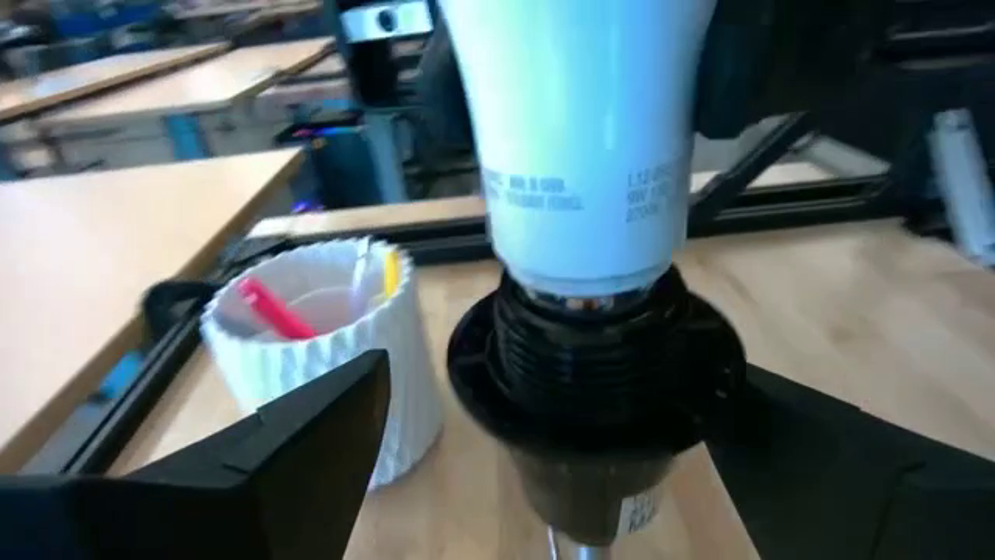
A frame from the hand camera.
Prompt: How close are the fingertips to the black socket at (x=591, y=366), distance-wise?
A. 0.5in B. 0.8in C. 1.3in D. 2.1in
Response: C

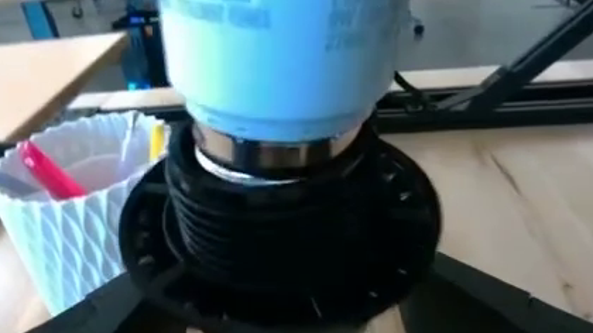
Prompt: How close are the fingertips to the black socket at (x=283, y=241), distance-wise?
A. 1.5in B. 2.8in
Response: A

